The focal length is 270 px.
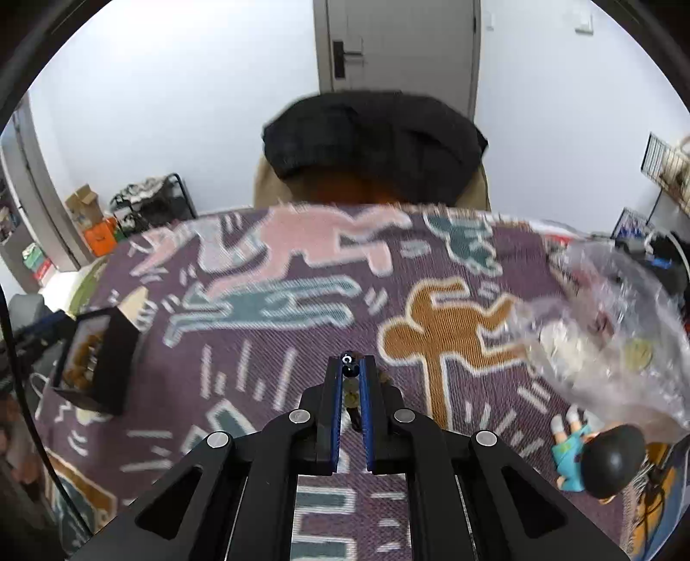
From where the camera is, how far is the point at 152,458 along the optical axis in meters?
0.169

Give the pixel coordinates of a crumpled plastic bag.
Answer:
[603, 311]

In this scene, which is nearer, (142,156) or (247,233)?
(247,233)

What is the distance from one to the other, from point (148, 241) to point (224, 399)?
1.172 feet

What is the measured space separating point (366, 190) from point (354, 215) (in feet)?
0.803

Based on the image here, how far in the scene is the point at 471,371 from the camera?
0.226m

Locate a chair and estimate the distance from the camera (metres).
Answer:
(370, 138), 0.479 metres

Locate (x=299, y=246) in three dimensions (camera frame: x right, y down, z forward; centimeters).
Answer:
(-6.7, -6.9, 35.1)

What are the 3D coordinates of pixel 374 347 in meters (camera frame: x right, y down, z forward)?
(0.024, 0.048, 0.251)

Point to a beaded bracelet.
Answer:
[349,367]

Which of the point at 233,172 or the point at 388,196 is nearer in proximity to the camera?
the point at 388,196

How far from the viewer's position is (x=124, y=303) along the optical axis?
30.3cm

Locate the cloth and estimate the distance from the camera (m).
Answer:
(302, 302), 0.290 m

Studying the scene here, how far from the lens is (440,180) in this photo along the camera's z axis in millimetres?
465

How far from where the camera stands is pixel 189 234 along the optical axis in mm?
375

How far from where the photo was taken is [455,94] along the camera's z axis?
3.623 feet

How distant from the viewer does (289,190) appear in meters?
0.510

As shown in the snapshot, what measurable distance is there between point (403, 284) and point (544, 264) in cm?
22.4

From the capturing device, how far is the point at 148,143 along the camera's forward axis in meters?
1.185

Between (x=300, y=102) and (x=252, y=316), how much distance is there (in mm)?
514

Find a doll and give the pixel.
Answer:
[599,457]

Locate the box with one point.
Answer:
(103, 357)

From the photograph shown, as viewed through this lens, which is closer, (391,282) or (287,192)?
(391,282)
